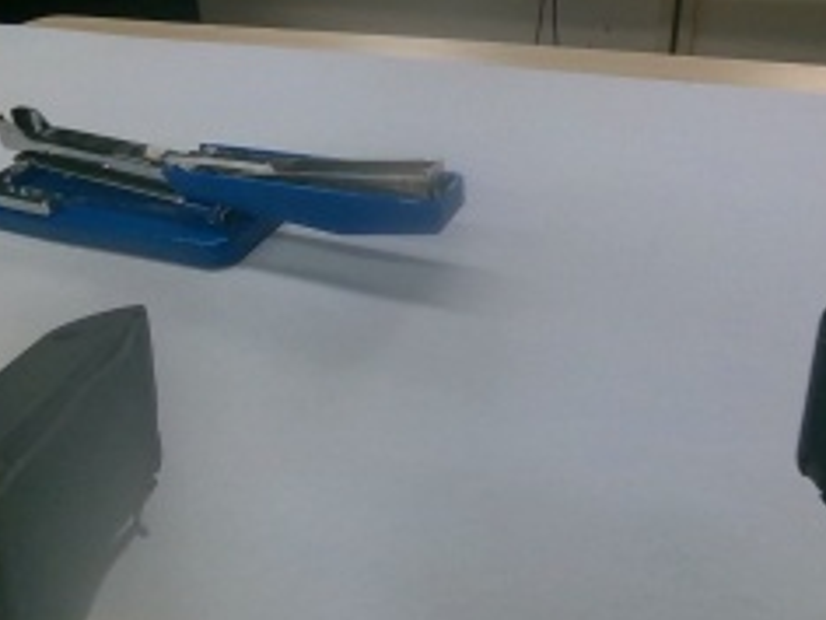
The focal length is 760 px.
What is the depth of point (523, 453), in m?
0.200
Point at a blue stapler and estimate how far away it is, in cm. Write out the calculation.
Location: (183, 208)
Edge pixels: (214, 268), (230, 147)
Span in pixels = √((230 − 214)² + (268 − 147)²) = 122 px
Actual span ≈ 4.8 cm
Depth = focal length × actual span ÷ span in pixels = 760 × 4.8 ÷ 122 = 29.9 cm
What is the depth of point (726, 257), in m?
0.264
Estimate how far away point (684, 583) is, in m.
0.166
